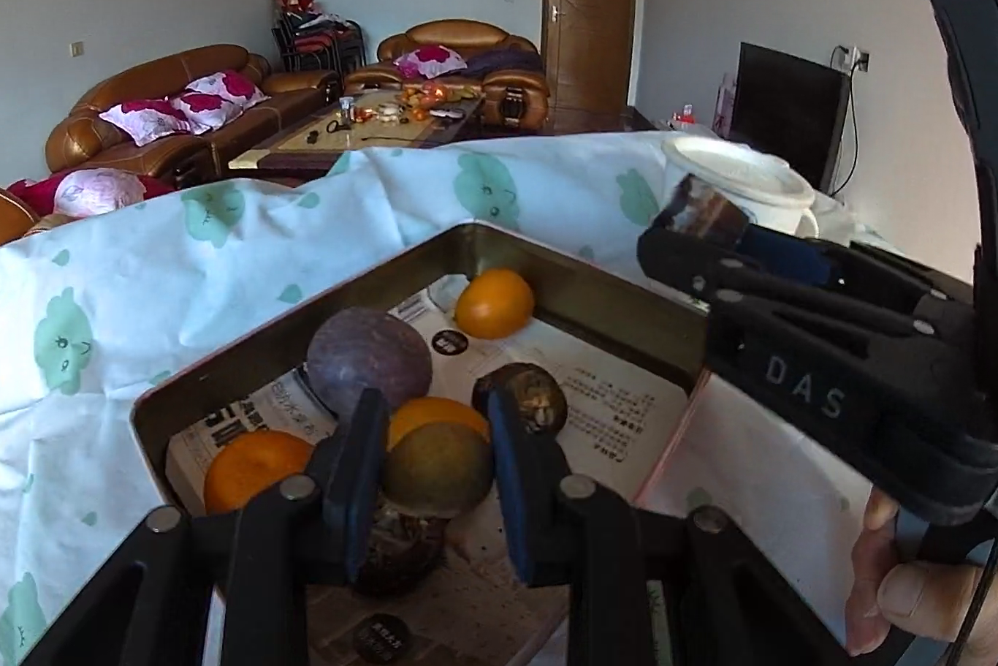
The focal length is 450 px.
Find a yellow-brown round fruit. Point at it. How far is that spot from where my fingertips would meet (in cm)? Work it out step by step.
Where the fingertips would meet: pixel (435, 407), depth ≈ 13.1 cm
Yellow-brown round fruit: pixel (495, 303), depth ≈ 21.4 cm
Ahead = object depth − fingertip depth = 21.4 − 13.1 = 8.3 cm
Right of the fingertips ≈ 2.9 cm
Down from the fingertips ≈ -2.9 cm
Total distance = √(ahead² + right² + down²) = √(8.3² + 2.9² + (-2.9)²) = 9.3 cm
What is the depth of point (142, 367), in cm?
20.8
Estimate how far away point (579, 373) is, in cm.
20.7
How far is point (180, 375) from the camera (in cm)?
14.8
